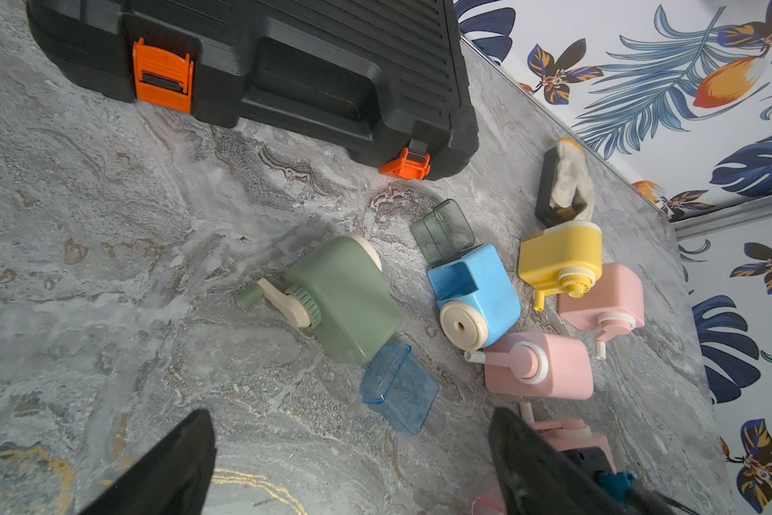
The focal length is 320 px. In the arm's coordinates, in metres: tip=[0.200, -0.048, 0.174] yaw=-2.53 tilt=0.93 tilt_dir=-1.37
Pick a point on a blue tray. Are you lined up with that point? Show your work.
Blue tray: at (397, 388)
Going straight down, the gripper lands at: (244, 397)
Offset right in the image ≈ 0.116 m
Offset up in the image ≈ 0.004 m
Image right, in the arm's axes = (cos(yaw), sin(yaw)) = (cos(-2.53), sin(-2.53)) = (-0.819, -0.574)
Image up, in the arm's axes = (-sin(yaw), cos(yaw)) = (0.574, -0.819)
Move = offset right * image right + offset up * image up = 0.116 * (-0.819, -0.574) + 0.004 * (0.574, -0.819) = (-0.093, -0.070) m
Goal = tip + move = (0.200, -0.048) + (-0.093, -0.070) = (0.107, -0.118) m
Distance to move = sqrt((-0.093)^2 + (-0.070)^2) = 0.116 m
Lined up (within 0.02 m)? 0.116 >= 0.02, so no
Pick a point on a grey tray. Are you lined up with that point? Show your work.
Grey tray: at (441, 229)
Going straight down, the gripper lands at: (244, 397)
Offset right in the image ≈ 0.204 m
Offset up in the image ≈ 0.164 m
Image right, in the arm's axes = (cos(yaw), sin(yaw)) = (cos(-2.53), sin(-2.53)) = (-0.819, -0.574)
Image up, in the arm's axes = (-sin(yaw), cos(yaw)) = (0.574, -0.819)
Move = offset right * image right + offset up * image up = 0.204 * (-0.819, -0.574) + 0.164 * (0.574, -0.819) = (-0.073, -0.251) m
Goal = tip + move = (0.200, -0.048) + (-0.073, -0.251) = (0.127, -0.299) m
Distance to move = sqrt((-0.073)^2 + (-0.251)^2) = 0.261 m
Lined up (within 0.02 m)? 0.261 >= 0.02, so no
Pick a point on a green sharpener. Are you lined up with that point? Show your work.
Green sharpener: at (343, 298)
Going straight down, the gripper lands at: (244, 397)
Offset right in the image ≈ 0.051 m
Offset up in the image ≈ 0.063 m
Image right, in the arm's axes = (cos(yaw), sin(yaw)) = (cos(-2.53), sin(-2.53)) = (-0.819, -0.574)
Image up, in the arm's axes = (-sin(yaw), cos(yaw)) = (0.574, -0.819)
Move = offset right * image right + offset up * image up = 0.051 * (-0.819, -0.574) + 0.063 * (0.574, -0.819) = (-0.006, -0.081) m
Goal = tip + move = (0.200, -0.048) + (-0.006, -0.081) = (0.194, -0.129) m
Distance to move = sqrt((-0.006)^2 + (-0.081)^2) = 0.081 m
Lined up (within 0.02 m)? 0.081 >= 0.02, so no
